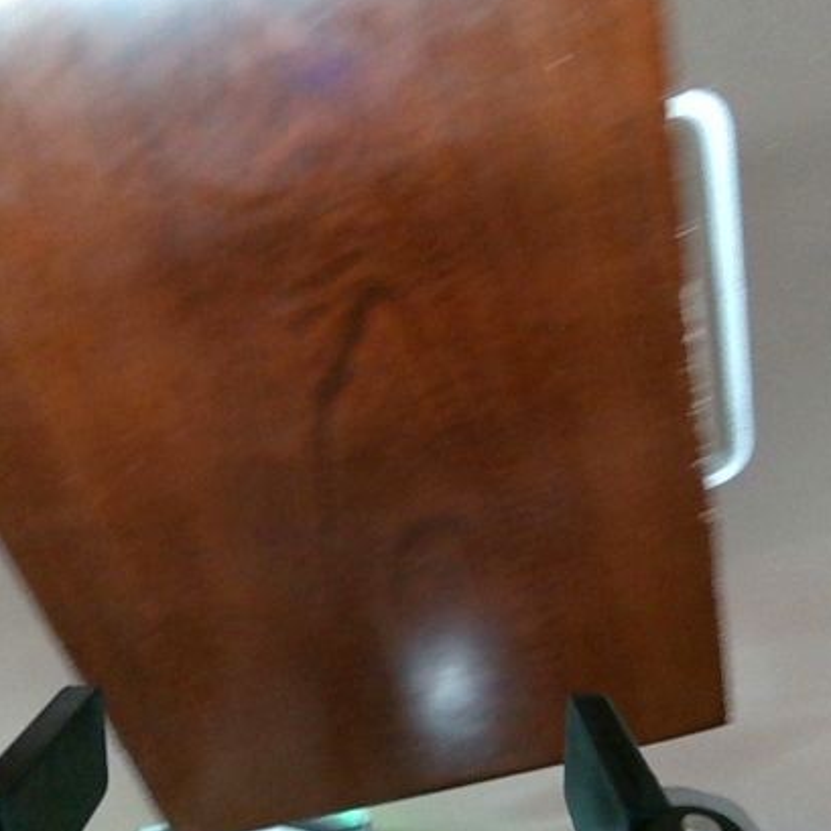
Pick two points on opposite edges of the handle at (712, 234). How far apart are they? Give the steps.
Real size ≈ 24.0 cm
Edge pixels: (697, 89), (737, 471)
Size in the image = sqrt((737 - 697)^2 + (471 - 89)^2) = 384 px
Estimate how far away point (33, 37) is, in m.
0.216
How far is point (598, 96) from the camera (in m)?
0.227
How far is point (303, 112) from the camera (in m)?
0.227
